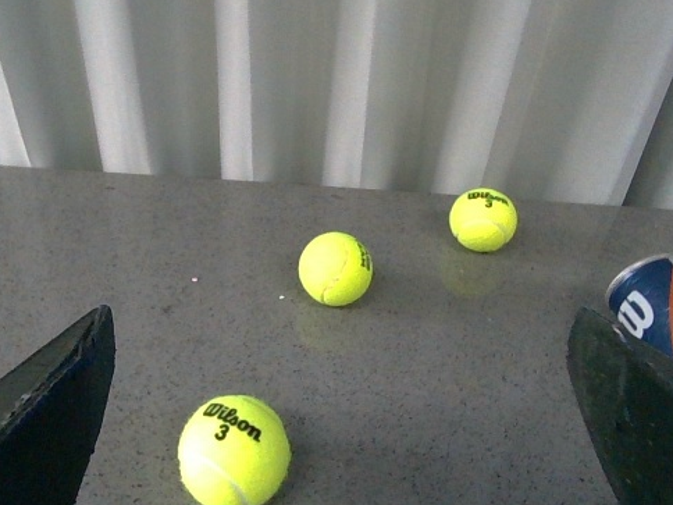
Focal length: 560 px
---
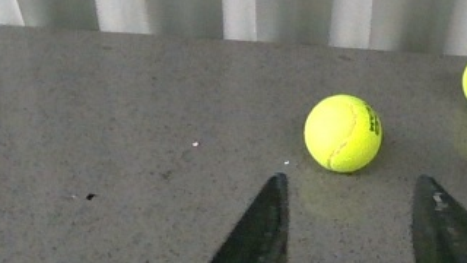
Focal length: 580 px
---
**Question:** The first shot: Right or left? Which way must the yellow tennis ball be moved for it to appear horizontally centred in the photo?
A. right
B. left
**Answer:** A

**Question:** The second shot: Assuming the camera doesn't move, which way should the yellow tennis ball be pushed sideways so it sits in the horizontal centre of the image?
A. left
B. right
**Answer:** A

